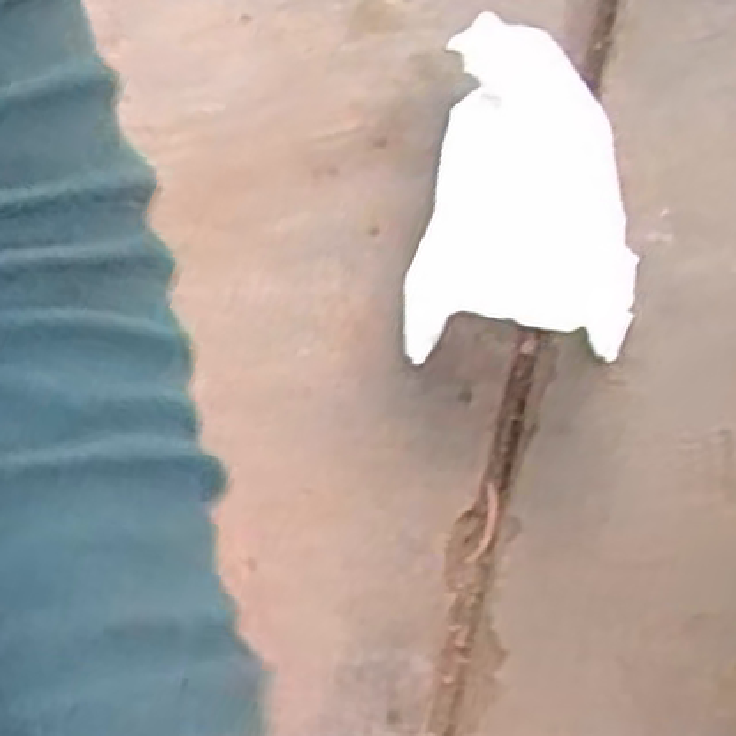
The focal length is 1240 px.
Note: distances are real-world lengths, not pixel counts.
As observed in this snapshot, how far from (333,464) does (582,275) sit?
0.148 m

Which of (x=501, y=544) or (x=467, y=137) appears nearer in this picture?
(x=501, y=544)

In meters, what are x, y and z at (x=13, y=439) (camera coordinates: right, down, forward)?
(-0.069, 0.014, 0.237)

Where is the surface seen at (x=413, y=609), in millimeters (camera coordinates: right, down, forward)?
(20, 110, 566)

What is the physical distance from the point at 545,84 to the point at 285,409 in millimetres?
220

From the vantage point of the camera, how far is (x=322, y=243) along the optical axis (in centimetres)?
65.2

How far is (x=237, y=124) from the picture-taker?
2.244 ft

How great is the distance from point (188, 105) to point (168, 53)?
0.040 m

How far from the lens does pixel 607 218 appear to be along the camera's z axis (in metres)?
0.630

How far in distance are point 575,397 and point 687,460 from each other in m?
0.060

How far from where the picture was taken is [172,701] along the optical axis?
0.773 feet

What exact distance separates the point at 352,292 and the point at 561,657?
0.204 meters

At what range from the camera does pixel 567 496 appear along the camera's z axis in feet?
1.951

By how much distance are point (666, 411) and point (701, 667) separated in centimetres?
12.5

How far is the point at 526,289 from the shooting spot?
59.2 centimetres

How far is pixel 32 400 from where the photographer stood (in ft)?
0.781

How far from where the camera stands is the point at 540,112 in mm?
660

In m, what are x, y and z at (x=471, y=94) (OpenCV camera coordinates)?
(0.055, -0.150, 0.693)

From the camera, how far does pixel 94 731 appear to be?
22.8 cm

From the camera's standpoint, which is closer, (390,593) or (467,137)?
(390,593)

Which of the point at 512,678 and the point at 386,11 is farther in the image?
the point at 386,11
